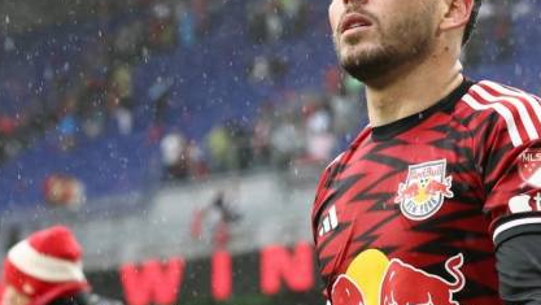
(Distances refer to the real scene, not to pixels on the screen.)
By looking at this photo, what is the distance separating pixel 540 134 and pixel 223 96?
66.0 feet

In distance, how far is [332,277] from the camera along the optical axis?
2.72m

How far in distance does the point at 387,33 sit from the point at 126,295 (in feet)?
54.1

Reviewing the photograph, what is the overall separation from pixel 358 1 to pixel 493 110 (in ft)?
1.15

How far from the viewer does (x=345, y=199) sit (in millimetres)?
2721

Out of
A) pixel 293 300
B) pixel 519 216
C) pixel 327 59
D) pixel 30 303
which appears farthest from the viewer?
pixel 327 59

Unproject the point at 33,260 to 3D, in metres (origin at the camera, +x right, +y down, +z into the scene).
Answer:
(-0.89, 0.41, 5.50)

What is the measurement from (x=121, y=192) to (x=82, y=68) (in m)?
3.03

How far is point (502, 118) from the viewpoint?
2.49m

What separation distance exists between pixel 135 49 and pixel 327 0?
3399 mm

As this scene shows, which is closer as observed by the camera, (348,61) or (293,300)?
(348,61)

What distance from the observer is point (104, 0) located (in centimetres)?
2538

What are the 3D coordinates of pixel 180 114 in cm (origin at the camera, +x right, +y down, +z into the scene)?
(-138, -58, 2260)

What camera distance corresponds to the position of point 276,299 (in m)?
18.6

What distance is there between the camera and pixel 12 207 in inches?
885

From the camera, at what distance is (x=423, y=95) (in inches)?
106

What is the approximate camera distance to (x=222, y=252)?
18341 millimetres

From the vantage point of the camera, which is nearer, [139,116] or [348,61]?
[348,61]

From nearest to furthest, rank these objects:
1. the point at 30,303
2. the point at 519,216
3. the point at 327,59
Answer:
the point at 519,216 → the point at 30,303 → the point at 327,59

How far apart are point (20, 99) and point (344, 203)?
22339 mm

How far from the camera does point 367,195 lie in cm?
266

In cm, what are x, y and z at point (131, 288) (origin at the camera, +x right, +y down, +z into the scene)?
(-178, 175, 1879)
